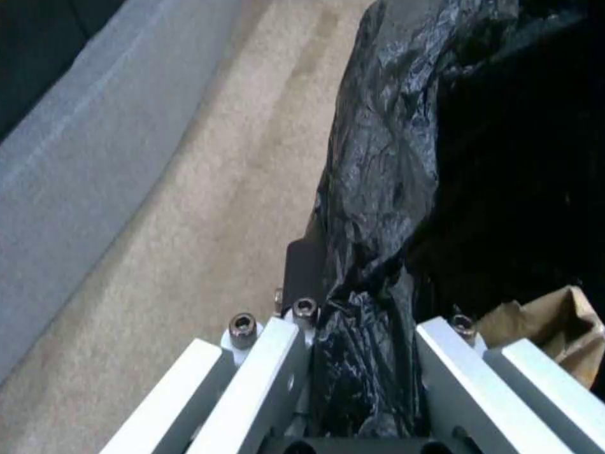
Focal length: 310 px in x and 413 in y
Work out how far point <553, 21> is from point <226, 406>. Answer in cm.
Somewhere around 16.7 centimetres.
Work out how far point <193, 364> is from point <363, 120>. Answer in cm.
Somewhere around 7.9 centimetres.
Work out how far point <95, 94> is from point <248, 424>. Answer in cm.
Somewhere around 39.3 centimetres.
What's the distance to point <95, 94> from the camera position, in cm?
35.4 centimetres from the camera.
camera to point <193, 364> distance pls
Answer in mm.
That's 80 millimetres.
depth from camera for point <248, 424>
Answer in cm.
6.5 centimetres.
